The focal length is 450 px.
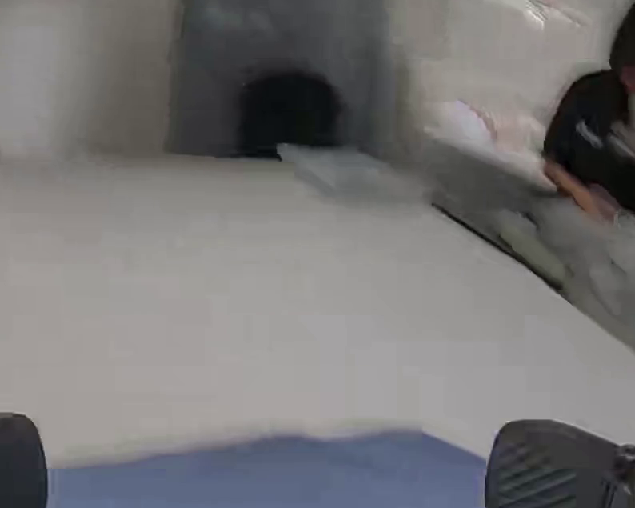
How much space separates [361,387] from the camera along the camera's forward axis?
522 mm

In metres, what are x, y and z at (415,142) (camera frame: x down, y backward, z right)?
(-0.712, -2.841, 0.642)

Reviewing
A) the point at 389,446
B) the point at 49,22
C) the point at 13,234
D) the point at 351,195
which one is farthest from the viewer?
the point at 49,22

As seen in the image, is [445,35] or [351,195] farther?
[445,35]

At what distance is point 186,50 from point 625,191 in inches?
94.40

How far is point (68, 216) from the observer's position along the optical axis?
0.881 meters

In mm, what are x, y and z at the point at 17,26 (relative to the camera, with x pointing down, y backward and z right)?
(-1299, -2003, -1717)

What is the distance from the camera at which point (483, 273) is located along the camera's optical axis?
2.970ft

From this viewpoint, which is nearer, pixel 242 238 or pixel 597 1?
pixel 242 238

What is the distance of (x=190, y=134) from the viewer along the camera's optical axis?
2687 mm

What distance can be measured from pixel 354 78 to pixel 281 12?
0.662 metres

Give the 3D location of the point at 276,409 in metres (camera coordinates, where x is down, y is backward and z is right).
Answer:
(0.166, -0.468, -0.041)

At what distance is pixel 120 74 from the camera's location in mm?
2355

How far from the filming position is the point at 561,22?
121.20 inches

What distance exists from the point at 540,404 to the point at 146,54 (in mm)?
2629

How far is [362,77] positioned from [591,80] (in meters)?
1.878

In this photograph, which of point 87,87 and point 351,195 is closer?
point 351,195

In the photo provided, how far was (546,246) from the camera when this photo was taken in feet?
3.893

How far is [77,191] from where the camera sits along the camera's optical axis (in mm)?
1052

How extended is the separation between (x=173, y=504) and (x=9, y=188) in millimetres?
1027

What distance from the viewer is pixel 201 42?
248.7cm

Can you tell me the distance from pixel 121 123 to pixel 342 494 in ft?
8.563

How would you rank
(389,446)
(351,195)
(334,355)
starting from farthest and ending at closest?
(351,195) > (334,355) > (389,446)
